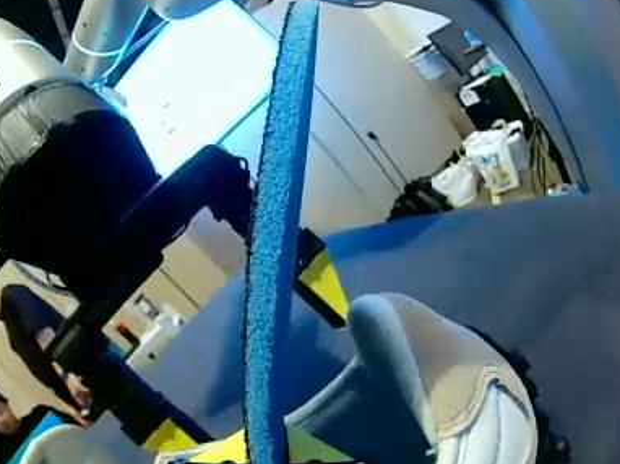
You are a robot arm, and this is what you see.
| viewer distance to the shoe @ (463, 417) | 0.07 m. |
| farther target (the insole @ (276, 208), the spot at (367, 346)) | The spot at (367, 346). |
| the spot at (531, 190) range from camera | 1.68 m. |
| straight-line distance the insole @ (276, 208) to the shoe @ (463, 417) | 0.07 m. |
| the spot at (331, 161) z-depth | 2.35 m. |
